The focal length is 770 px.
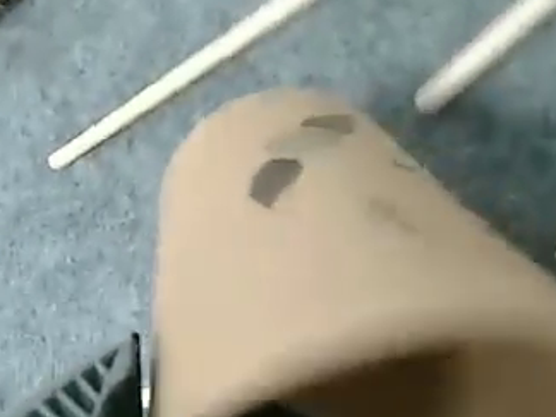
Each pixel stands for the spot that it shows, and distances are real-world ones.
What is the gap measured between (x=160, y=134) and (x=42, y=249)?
0.062 meters

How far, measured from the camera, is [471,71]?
17.7 centimetres

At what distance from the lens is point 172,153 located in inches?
8.84

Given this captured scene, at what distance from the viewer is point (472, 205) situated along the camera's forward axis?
173 mm

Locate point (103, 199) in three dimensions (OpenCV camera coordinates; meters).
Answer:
(-0.055, -0.003, 0.239)

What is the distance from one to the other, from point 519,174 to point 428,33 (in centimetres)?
4.1

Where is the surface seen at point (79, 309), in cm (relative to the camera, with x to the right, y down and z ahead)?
(-6.2, 3.2, 23.9)

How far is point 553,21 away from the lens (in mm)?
171

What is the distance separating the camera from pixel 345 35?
0.655 feet

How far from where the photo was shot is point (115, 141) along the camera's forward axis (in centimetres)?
23.9

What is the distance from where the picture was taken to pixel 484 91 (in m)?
0.177

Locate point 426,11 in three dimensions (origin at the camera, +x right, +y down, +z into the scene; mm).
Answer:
(35, -46, 189)

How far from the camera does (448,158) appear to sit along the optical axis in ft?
0.584

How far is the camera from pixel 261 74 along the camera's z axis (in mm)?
211

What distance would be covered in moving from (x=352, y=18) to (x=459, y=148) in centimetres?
4.7

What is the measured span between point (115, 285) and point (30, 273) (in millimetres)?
43
